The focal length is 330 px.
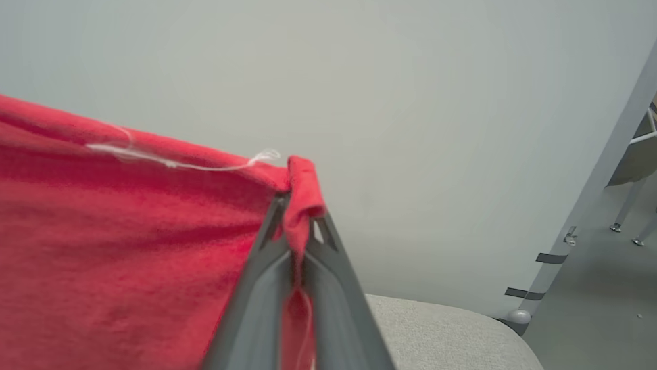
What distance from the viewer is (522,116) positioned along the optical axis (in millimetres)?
501

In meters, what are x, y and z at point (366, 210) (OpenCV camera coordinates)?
(0.068, 0.047, 0.635)

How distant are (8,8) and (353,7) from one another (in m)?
0.65

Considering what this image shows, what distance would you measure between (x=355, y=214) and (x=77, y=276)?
54.6cm

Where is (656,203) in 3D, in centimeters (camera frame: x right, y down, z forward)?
(154.8, 8.8, 170.3)

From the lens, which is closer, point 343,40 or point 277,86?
point 343,40

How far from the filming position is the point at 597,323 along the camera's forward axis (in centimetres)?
109.2

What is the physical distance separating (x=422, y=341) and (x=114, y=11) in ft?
2.30

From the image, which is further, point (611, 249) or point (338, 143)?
point (611, 249)

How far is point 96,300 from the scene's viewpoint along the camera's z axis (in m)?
0.12

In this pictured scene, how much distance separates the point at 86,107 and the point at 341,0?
548 millimetres

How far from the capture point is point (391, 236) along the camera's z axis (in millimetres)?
655

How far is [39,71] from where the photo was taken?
58.8cm

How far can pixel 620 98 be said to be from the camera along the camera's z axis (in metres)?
0.47

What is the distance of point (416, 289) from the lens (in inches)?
28.13

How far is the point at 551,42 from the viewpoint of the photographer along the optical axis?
0.45m

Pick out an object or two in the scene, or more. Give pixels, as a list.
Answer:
- garment [57,230]

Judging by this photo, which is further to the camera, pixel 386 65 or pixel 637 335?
pixel 637 335
